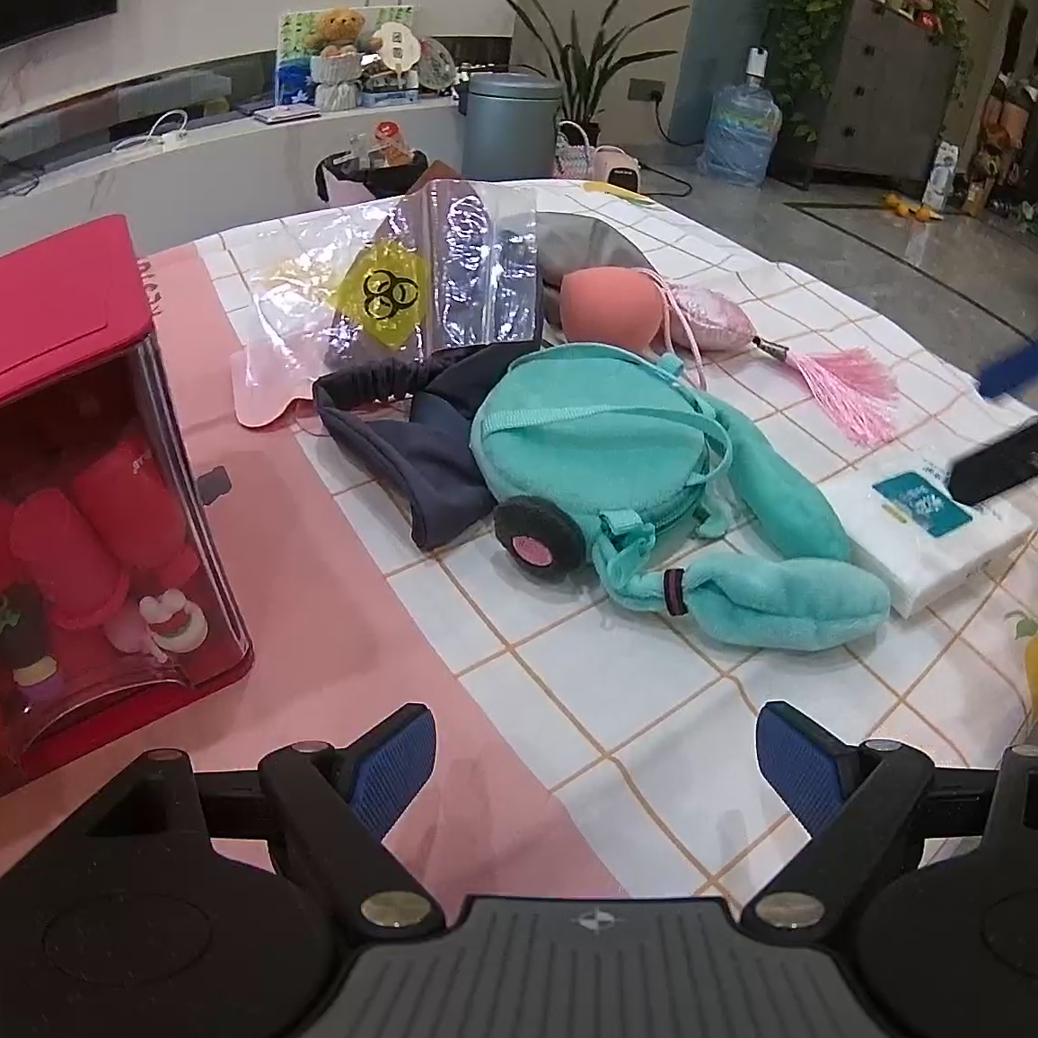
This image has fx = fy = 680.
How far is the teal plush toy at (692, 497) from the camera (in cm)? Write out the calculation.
True size ≈ 15.4 cm
Edges: (474, 421), (849, 552)
Apparent size = √((849 − 474)² + (552 − 421)²) = 397 px
Distance from the camera = focal length × true size ÷ apparent size = 680 × 15.4 ÷ 397 = 26.4 cm
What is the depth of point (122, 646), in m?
0.156
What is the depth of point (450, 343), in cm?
28.2
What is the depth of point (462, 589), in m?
0.232
